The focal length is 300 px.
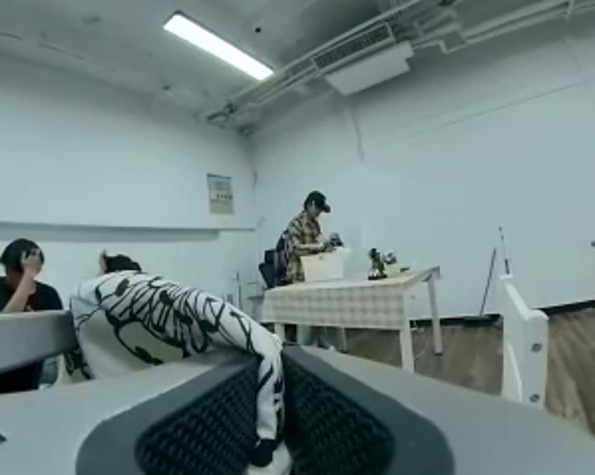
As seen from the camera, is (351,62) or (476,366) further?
(351,62)

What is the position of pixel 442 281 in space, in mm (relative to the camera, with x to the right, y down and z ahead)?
(1563, 495, 3116)

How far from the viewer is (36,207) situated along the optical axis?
212.1 centimetres

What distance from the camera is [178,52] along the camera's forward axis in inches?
109.33

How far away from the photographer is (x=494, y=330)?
2564mm

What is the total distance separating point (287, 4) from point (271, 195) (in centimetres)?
257.1

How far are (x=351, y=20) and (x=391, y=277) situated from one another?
2.861 m

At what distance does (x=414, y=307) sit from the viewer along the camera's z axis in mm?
3292

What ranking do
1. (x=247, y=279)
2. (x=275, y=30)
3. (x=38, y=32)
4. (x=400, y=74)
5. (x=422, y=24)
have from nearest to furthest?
(x=38, y=32), (x=422, y=24), (x=275, y=30), (x=400, y=74), (x=247, y=279)

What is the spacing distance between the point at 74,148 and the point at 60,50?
0.957m

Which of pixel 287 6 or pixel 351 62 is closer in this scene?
pixel 287 6

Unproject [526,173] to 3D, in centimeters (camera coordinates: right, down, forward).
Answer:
(229.8, -56.5, 258.0)

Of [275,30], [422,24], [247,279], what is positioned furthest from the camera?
[247,279]

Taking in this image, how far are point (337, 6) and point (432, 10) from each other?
1.006m

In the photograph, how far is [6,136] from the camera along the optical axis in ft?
6.168

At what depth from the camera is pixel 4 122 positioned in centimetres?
185.3

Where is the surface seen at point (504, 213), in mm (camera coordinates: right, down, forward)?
(2092, -188, 2730)

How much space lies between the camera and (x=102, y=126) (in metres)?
2.663

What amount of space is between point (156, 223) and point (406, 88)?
3.331 meters

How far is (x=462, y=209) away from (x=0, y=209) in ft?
14.412

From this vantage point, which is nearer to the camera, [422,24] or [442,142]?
[422,24]

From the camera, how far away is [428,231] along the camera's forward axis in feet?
10.440

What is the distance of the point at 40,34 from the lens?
177.1cm
